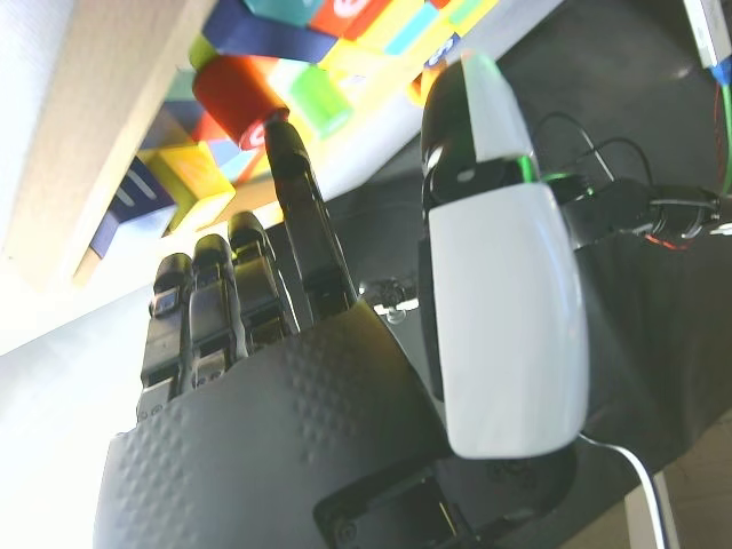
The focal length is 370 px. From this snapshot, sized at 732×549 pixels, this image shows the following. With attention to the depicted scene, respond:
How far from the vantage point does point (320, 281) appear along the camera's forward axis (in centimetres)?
10.5

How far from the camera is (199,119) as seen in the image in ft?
0.525
